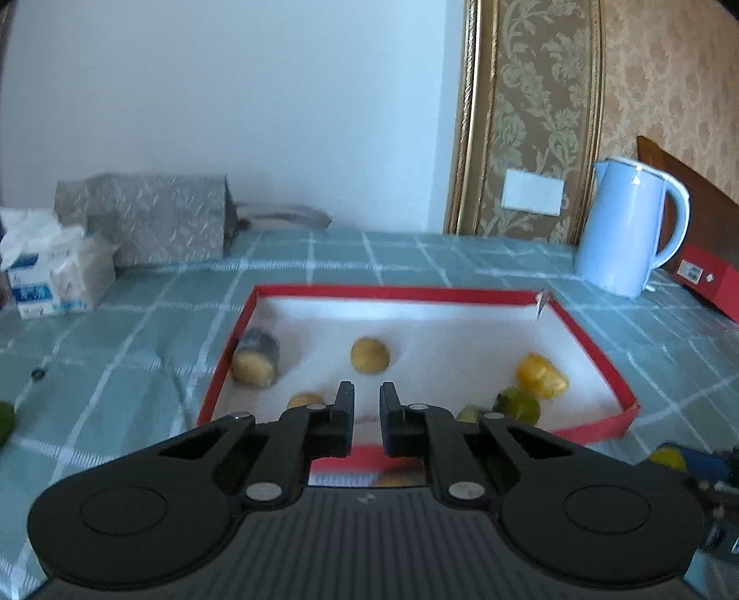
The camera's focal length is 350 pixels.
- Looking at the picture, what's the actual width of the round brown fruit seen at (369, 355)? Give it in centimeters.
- 3.2 centimeters
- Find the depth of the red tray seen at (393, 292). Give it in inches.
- 13.7 inches
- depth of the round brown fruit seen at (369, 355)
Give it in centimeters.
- 26.4 centimeters
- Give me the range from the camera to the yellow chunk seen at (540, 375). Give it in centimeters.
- 25.4 centimeters
